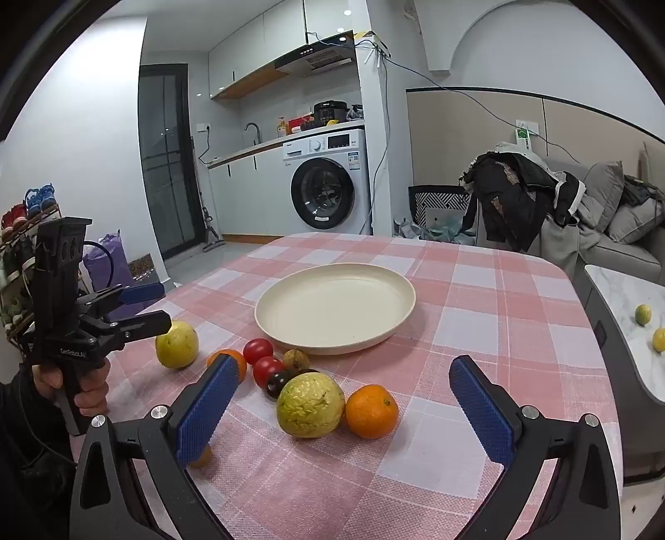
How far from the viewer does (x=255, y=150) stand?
1.863m

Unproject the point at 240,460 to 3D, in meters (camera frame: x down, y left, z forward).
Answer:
(0.130, 0.078, 0.149)

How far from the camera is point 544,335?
22.8 cm

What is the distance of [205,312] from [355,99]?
2.217 metres

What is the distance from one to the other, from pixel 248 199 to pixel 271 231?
1.310ft

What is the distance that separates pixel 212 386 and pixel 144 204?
6.156ft

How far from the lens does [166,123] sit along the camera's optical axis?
166.9 cm

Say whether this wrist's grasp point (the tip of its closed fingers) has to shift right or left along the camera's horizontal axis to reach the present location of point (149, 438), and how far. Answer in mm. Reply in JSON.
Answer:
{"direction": "left", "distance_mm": 56}

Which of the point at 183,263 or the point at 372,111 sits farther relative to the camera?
the point at 183,263

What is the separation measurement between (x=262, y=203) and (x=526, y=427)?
2299mm

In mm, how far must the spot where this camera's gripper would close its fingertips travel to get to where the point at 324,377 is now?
53

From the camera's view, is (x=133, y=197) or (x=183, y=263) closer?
(x=133, y=197)

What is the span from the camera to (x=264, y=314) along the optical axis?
306 millimetres

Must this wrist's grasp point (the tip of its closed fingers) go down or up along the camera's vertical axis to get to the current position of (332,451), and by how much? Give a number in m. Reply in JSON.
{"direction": "down", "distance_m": 0.082}

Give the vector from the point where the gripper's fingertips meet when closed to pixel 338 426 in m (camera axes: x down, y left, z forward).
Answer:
(0.070, 0.006, 0.048)

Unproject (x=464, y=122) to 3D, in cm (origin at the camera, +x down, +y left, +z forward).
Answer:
(-120.7, -87.5, 141.3)

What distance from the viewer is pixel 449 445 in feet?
0.489

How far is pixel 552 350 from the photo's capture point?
8.06 inches

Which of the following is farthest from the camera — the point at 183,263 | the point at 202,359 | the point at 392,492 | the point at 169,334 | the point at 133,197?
the point at 183,263

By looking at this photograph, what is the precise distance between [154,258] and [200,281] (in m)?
1.419

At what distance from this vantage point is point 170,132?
1.747 m

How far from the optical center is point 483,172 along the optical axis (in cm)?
95.0

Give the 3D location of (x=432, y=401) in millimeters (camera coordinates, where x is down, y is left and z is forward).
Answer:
(93, -74, 189)

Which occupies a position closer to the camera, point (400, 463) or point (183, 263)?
point (400, 463)

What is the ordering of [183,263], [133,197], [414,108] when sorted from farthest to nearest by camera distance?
[183,263] > [414,108] > [133,197]

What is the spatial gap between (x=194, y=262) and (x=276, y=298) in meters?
2.265

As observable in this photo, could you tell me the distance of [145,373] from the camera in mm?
232
